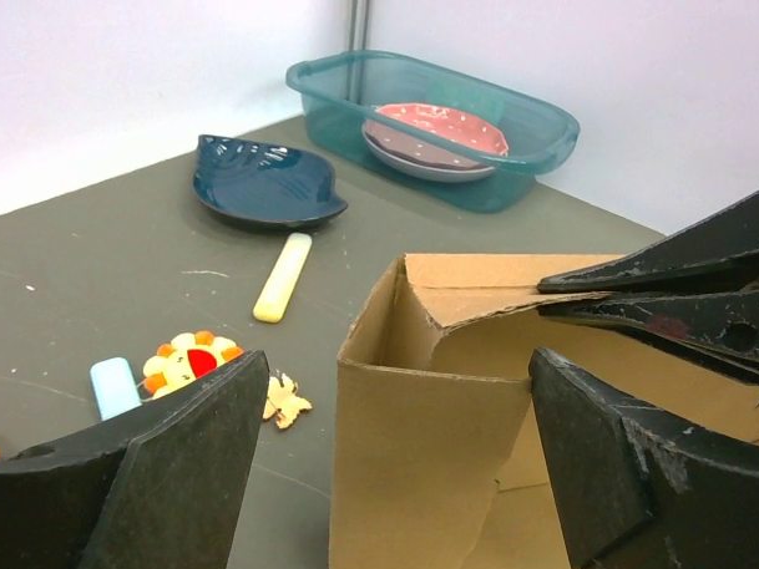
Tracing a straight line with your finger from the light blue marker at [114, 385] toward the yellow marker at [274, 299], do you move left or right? right
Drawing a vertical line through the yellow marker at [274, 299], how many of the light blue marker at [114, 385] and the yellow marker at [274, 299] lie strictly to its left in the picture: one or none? one
